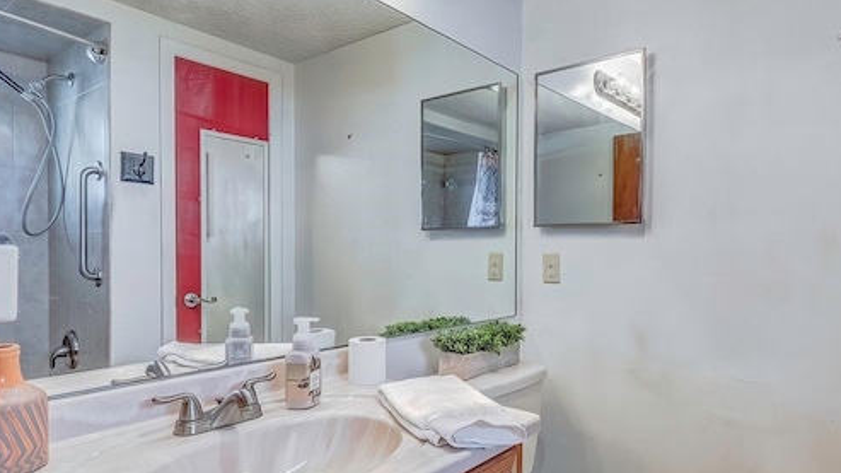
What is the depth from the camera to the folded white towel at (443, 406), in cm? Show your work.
Edges: (395, 418), (525, 418)
True span across the line of sight ≈ 23.2 cm
Span in pixels = 525 - 395 = 130 px
Focal length ≈ 490 px
Depth = focal length * true span / span in pixels = 490 * 23.2 / 130 = 87.4 cm
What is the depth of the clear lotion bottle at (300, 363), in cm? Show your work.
Edges: (303, 316), (302, 410)
True span across the line of sight ≈ 19.2 cm
Span in pixels = sqrt((303 - 302)^2 + (410 - 316)^2) = 94 px
Depth = focal length * true span / span in pixels = 490 * 19.2 / 94 = 100.1 cm
